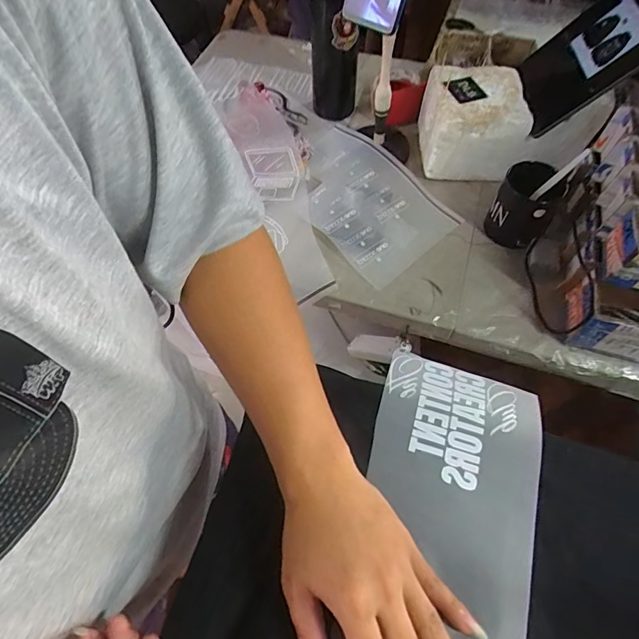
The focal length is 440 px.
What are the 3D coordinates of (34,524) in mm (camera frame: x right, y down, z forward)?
(-150, 108, 230)

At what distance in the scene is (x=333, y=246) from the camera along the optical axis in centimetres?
65.8

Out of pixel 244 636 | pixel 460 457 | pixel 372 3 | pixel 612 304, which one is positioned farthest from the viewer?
pixel 612 304

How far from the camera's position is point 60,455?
0.765ft

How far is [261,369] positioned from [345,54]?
694 mm

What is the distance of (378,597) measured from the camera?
0.900 feet

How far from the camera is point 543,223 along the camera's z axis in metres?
0.614

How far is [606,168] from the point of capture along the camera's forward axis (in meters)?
0.599

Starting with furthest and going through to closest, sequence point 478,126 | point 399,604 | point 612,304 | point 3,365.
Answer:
point 478,126 → point 612,304 → point 399,604 → point 3,365

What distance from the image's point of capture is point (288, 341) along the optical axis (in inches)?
12.26

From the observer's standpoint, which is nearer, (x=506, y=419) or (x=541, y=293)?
(x=506, y=419)

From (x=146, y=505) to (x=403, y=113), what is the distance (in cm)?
81.4

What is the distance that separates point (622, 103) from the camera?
23.34 inches

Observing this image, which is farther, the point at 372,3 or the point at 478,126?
the point at 478,126

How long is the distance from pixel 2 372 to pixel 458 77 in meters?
0.745

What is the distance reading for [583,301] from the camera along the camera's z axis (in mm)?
560

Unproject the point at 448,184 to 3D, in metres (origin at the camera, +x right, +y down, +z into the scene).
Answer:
(0.222, -0.232, 0.751)

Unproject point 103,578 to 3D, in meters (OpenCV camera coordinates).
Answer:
(-0.146, 0.175, 0.295)

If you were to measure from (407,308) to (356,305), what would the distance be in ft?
0.232

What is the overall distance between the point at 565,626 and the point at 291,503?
0.719 feet

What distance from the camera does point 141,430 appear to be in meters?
0.301

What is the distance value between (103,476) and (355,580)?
0.563ft
